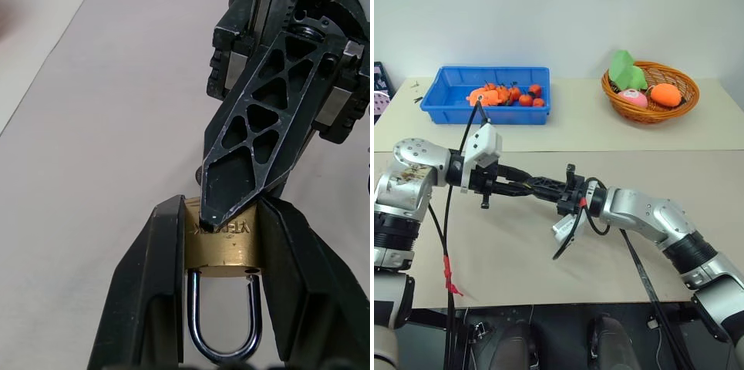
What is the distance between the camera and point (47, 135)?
296mm

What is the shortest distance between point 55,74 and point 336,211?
13.06 inches

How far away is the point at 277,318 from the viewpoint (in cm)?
7.4

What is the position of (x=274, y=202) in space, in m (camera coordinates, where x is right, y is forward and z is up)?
(0.025, 0.084, -0.005)

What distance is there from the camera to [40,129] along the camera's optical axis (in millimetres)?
303

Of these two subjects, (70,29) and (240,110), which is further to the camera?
(70,29)

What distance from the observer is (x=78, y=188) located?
9.95 inches

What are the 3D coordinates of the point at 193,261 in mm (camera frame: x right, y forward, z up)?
(2, 84, -21)

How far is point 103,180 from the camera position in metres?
0.254

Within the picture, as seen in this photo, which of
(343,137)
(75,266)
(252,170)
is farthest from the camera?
(75,266)

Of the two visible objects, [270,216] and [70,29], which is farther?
[70,29]

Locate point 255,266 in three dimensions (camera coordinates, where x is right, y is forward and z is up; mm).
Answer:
(20, 84, -23)

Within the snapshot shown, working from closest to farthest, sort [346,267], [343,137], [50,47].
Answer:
[346,267] < [343,137] < [50,47]

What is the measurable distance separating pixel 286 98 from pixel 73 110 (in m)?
0.269

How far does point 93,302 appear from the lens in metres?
0.196

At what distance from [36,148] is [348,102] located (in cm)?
26.8

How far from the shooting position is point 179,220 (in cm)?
8.0

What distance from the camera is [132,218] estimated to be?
0.230m

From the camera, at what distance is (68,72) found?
0.358 meters

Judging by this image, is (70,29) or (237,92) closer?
(237,92)

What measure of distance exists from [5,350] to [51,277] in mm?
48

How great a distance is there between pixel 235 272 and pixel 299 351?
2.9 cm

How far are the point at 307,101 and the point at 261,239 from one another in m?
0.045
